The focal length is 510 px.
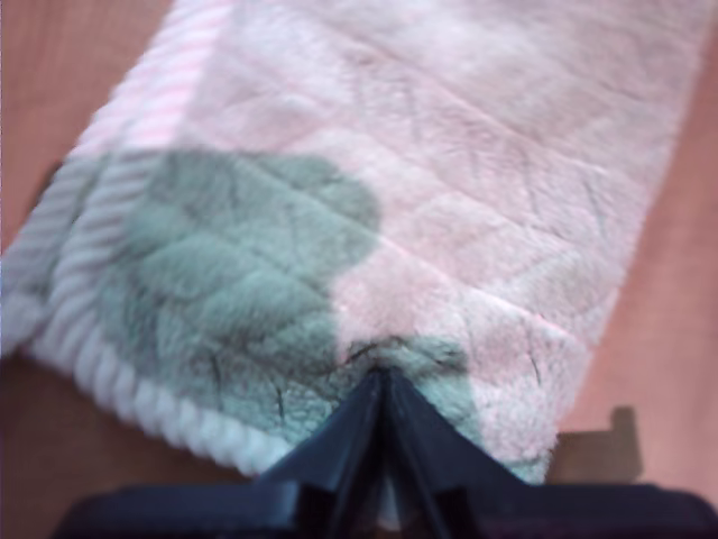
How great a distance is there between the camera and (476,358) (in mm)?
131

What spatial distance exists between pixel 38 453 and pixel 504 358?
0.394 ft

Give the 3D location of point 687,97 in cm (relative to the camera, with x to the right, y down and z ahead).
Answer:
(9.3, -5.2, 14.8)

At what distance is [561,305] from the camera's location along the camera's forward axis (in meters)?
0.136

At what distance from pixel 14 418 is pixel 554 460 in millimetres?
139

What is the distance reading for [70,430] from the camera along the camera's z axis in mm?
128

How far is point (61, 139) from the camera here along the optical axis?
13.7 cm

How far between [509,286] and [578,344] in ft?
0.079

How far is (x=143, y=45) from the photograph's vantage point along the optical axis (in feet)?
0.460

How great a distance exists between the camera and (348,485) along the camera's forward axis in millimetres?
81

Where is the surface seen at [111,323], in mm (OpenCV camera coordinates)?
(-64, 12, 129)

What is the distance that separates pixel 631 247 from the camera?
14.0cm

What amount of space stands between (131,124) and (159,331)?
0.186ft

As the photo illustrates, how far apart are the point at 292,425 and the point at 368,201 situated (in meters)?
0.061

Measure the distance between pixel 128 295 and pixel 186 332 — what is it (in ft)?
0.059

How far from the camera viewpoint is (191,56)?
14.0 cm

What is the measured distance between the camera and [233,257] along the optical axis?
133 mm

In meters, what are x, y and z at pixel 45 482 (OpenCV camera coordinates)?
(-0.080, 0.051, 0.126)
